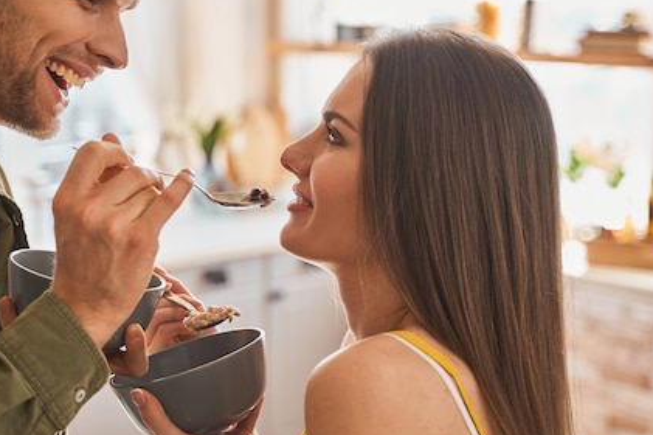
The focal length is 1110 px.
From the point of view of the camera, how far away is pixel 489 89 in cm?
139

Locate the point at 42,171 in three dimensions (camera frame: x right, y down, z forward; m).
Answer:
(-1.04, -0.17, 4.05)

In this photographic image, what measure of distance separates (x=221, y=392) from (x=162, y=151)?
3068 millimetres

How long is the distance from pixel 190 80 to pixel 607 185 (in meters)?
1.75

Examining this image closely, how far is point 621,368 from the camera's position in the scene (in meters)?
3.58

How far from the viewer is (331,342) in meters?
4.28

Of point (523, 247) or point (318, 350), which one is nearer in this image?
point (523, 247)

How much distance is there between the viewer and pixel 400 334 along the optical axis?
1319 millimetres

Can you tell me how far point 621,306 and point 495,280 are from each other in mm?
2284

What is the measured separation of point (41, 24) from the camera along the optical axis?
136 centimetres

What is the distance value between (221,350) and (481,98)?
0.52 m

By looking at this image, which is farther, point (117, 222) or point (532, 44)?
point (532, 44)

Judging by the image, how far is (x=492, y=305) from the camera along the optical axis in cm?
139

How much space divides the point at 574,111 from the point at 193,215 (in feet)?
5.00

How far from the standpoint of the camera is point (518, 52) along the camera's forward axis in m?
4.01

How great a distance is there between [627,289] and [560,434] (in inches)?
85.5

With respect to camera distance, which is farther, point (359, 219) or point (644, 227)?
point (644, 227)

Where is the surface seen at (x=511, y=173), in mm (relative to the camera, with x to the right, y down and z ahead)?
(227, -54, 1380)

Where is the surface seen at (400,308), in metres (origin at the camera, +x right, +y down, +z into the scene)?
(0.10, 0.12, 1.46)

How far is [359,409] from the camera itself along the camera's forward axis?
1.23 m

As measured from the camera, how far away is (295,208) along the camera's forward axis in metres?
1.52

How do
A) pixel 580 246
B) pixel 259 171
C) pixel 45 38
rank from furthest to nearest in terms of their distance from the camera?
pixel 259 171, pixel 580 246, pixel 45 38

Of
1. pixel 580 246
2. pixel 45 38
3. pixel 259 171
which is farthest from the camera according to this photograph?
pixel 259 171
